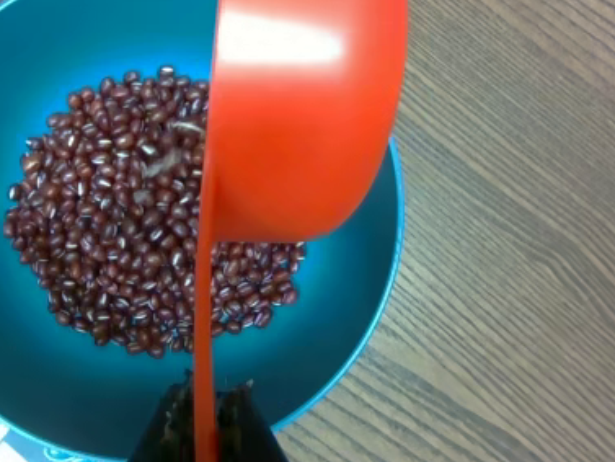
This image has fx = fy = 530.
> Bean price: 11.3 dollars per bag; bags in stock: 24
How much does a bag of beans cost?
A bag of beans costs 11.3 dollars.
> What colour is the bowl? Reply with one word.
Blue
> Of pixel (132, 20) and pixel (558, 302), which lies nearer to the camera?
pixel (132, 20)
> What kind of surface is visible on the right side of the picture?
A wood-grain surface
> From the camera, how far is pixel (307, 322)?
209mm
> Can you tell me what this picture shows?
A red scoop is held over a blue bowl of small dark red beans on a wood-grain surface.
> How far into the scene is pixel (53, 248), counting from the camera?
202mm
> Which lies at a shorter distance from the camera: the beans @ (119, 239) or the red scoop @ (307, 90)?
the red scoop
